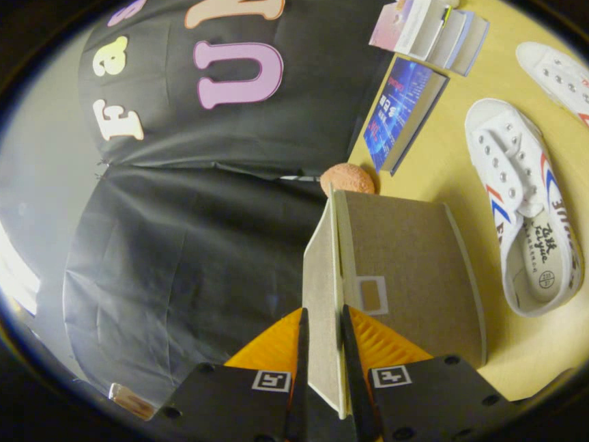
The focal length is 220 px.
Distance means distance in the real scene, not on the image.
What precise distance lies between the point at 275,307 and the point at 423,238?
0.607 m

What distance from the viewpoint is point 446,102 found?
0.246 metres

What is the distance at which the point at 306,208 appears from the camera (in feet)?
2.915

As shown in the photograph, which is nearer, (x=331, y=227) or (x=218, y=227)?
(x=331, y=227)

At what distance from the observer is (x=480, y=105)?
0.467 ft

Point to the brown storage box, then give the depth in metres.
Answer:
[411, 261], 0.192 metres

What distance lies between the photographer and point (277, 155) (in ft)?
2.974

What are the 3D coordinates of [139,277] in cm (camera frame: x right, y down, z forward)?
(-63.1, 24.9, 71.6)

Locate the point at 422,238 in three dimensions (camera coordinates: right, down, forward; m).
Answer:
(0.136, 0.022, 0.212)

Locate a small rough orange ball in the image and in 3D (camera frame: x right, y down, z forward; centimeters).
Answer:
(347, 180), at (12.3, -11.2, 51.4)

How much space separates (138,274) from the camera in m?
0.719

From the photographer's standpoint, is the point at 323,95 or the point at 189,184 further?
the point at 189,184

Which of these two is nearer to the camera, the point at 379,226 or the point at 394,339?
the point at 394,339

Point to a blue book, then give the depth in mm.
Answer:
[402,111], 325 mm

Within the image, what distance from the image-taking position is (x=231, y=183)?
3.049 feet

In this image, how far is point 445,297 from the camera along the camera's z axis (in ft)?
0.555

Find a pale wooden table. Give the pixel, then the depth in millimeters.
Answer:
(461, 166), 231 millimeters

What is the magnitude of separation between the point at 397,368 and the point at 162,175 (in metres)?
1.171

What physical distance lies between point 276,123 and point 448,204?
72.0cm

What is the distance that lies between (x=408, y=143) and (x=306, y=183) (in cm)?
62.0

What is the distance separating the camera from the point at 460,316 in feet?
0.513

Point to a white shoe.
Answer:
(523, 207)
